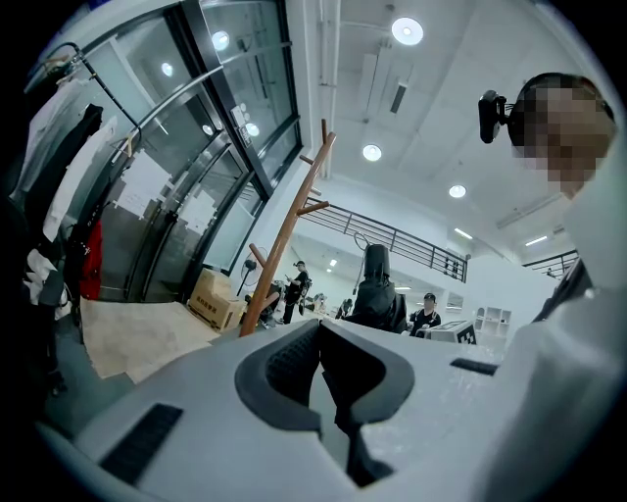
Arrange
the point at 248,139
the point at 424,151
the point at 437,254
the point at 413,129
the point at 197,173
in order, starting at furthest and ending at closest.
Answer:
the point at 437,254 > the point at 424,151 > the point at 413,129 > the point at 248,139 > the point at 197,173

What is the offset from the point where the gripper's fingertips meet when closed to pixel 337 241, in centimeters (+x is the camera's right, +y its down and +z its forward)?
(61.4, -26.4, 400.8)

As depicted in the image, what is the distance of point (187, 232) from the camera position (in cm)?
159.5

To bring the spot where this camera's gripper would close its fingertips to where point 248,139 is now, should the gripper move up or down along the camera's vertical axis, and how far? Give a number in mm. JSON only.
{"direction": "up", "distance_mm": 1691}

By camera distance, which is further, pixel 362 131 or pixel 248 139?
pixel 362 131

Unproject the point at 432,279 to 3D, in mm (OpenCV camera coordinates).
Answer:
(3520, 928, 3722)

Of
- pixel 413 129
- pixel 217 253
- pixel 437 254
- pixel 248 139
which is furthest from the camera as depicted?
pixel 437 254

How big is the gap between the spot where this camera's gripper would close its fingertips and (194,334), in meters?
2.03

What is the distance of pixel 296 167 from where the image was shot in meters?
3.37

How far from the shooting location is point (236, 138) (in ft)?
5.43

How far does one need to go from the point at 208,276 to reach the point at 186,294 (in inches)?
19.81

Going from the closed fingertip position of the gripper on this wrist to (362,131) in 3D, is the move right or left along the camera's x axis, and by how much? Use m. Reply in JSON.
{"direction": "right", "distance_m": 1.329}

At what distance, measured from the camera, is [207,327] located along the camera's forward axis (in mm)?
1551

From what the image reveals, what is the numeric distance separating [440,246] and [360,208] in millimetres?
3012

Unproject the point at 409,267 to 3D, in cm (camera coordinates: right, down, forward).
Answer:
(271.9, 52.5, 386.6)

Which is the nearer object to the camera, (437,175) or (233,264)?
(233,264)

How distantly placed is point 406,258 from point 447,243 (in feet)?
6.71

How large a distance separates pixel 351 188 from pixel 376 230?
165.0cm

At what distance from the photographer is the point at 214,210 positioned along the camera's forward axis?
6.261 ft

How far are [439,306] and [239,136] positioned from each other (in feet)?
20.12

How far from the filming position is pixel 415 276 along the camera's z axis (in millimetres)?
3780

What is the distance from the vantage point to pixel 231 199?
212.9 cm

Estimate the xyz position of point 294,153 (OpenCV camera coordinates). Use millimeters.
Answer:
(-553, -2527, 3484)

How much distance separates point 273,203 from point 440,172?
4.85 meters

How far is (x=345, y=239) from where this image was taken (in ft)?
13.54

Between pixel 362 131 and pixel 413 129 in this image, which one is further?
pixel 362 131

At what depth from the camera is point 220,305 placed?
5.557 ft
